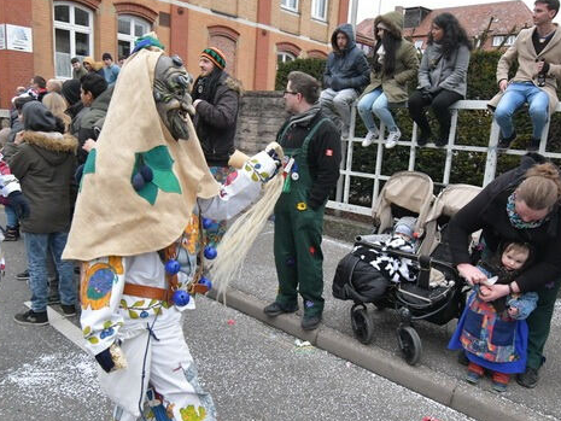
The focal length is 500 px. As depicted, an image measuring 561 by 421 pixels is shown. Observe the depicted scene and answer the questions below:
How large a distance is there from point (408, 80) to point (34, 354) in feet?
16.7

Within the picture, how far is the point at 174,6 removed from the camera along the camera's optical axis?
17.3m

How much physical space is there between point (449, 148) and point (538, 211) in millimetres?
3071

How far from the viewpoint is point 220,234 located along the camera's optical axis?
106 inches

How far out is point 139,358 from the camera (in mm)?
2096

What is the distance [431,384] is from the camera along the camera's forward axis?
3576 millimetres

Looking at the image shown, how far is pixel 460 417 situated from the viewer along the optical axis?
3.33 meters

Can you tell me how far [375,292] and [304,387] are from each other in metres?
0.93

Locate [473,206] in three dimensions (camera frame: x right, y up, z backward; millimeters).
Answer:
(1378, 23, -3539)

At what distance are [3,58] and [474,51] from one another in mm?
12852

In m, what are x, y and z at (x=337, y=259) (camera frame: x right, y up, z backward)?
(0.74, -0.64, -6.45)

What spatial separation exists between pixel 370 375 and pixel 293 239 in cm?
133

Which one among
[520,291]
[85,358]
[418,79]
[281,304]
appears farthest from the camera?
[418,79]

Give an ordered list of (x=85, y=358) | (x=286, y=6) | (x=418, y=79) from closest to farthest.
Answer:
(x=85, y=358) < (x=418, y=79) < (x=286, y=6)

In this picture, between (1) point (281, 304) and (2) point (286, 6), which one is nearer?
(1) point (281, 304)

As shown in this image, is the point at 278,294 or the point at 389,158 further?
the point at 389,158

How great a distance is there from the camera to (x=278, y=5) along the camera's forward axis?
20632 millimetres

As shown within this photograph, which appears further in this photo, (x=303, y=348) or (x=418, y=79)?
(x=418, y=79)

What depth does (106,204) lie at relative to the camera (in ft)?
6.65

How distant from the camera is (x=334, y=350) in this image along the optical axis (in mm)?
4206

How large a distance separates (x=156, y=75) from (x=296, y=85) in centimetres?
233

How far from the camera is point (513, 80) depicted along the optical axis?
5.42 meters

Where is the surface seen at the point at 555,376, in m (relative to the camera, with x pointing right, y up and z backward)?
(2.11, -1.28, -3.74)
